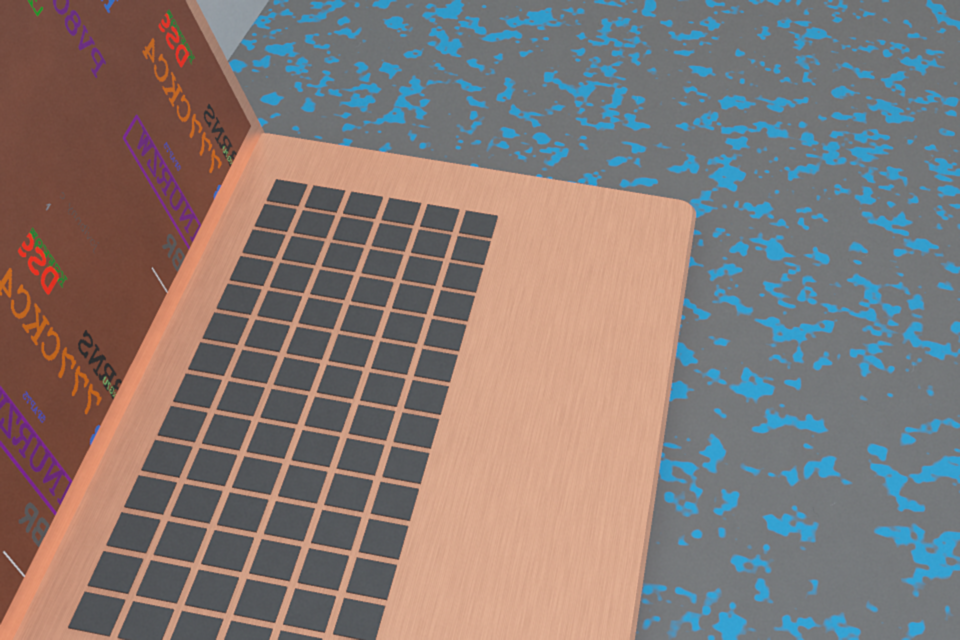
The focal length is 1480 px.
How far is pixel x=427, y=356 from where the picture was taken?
Approximately 64.8 cm

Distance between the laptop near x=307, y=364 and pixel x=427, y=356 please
Approximately 5.2 cm

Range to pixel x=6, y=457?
Approximately 54.7 cm

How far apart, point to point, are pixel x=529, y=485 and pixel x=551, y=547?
Approximately 3.1 cm

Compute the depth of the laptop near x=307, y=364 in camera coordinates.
Approximately 64.2 cm

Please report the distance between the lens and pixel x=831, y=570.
Approximately 59.3 cm

